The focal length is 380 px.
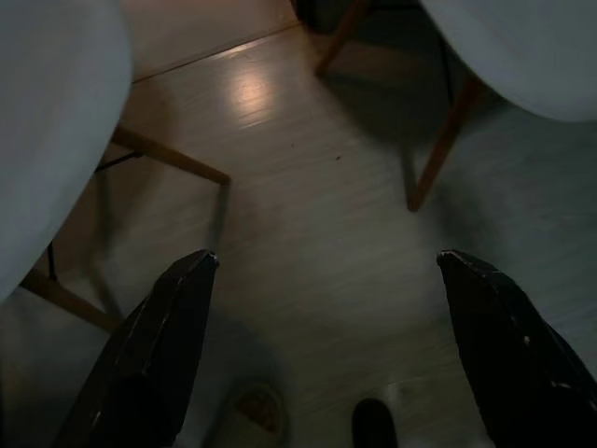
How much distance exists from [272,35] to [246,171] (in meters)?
0.33

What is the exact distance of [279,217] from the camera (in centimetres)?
72.5

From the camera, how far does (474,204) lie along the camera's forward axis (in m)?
0.74

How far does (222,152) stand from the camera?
77.6 cm

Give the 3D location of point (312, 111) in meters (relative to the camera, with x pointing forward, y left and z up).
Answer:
(0.787, -0.021, 0.231)

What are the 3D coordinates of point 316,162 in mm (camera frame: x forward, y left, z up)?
(752, -29, 119)

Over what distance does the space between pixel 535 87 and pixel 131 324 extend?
0.38 meters

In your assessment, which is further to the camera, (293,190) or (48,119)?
(293,190)

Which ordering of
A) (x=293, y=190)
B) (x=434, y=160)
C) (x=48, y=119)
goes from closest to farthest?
(x=48, y=119) → (x=434, y=160) → (x=293, y=190)

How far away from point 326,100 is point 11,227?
636 mm

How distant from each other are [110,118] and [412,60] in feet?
2.27

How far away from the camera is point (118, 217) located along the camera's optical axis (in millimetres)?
755

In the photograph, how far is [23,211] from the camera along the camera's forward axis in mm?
280

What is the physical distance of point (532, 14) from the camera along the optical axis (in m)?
0.35

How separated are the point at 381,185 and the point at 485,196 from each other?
21.5 cm

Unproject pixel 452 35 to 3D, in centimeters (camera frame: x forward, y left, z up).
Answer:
(34.1, -13.7, 17.0)

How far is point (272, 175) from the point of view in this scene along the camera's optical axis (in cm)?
75.0

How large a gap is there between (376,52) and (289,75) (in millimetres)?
196

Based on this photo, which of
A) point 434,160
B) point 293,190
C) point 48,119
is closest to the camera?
point 48,119

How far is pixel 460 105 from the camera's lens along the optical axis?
498 mm

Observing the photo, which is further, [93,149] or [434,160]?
[434,160]

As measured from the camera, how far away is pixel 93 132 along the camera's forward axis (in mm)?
313
